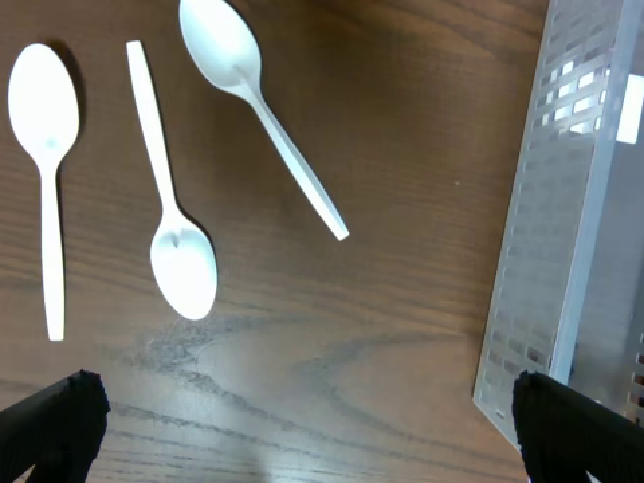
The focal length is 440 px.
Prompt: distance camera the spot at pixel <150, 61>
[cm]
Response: Close to 25.3 cm.

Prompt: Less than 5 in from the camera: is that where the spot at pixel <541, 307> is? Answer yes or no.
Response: no

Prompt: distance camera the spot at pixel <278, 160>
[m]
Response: Its depth is about 0.268 m.

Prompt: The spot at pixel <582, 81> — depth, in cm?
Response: Roughly 23.6 cm from the viewpoint.

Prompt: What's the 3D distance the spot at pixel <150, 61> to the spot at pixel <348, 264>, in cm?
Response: I'd say 17.1 cm.

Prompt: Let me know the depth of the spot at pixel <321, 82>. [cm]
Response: Approximately 27.0 cm.

